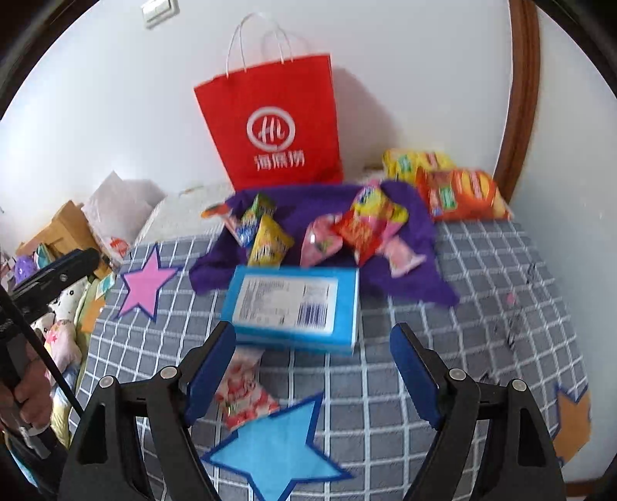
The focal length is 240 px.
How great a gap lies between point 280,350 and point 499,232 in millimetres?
433

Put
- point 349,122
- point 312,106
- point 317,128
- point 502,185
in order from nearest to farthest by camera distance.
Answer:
point 312,106
point 317,128
point 349,122
point 502,185

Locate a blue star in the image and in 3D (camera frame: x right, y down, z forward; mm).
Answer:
(277,458), at (-39, 215, 192)

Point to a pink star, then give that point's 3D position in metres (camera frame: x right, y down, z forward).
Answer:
(146, 281), at (-0.330, 0.036, 0.385)

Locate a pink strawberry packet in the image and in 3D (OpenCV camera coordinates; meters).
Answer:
(243, 396), at (-0.079, 0.152, 0.230)

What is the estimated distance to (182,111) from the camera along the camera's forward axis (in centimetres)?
40.7

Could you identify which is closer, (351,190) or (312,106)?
(312,106)

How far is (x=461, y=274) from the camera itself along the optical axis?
1.008ft

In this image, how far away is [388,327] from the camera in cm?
28.2

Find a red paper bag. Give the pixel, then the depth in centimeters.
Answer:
(273, 123), 34.6 centimeters

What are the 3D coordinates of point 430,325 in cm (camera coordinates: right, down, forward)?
(15.0, 8.1, 27.1)

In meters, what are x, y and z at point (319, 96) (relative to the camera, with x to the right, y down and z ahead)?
(0.010, -0.262, 0.307)

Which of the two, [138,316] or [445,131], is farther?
[445,131]

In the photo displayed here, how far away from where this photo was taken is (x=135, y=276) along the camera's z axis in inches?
15.60

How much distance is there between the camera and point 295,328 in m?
0.24

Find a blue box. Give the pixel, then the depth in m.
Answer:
(293,304), 0.255 m

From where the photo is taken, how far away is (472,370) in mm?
222

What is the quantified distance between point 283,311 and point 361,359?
10.9 centimetres

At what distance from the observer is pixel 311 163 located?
412 millimetres

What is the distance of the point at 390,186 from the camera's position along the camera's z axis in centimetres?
40.6

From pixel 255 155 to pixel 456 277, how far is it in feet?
1.31

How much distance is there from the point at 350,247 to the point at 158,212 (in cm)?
52.6

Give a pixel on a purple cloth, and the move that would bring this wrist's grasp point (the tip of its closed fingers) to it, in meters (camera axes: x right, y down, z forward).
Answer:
[408,231], offset (0.152, -0.087, 0.229)
